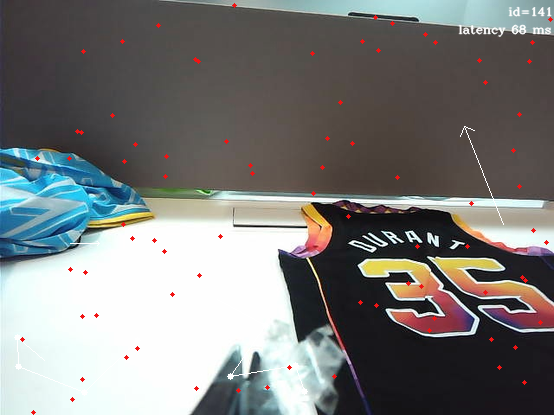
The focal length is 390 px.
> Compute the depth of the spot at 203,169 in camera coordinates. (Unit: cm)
~73.6 cm
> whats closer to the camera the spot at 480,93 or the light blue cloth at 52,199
The light blue cloth at 52,199
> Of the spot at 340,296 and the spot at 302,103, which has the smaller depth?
The spot at 340,296
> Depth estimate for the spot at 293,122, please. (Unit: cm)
~71.5 cm
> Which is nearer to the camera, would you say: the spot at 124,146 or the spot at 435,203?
The spot at 124,146
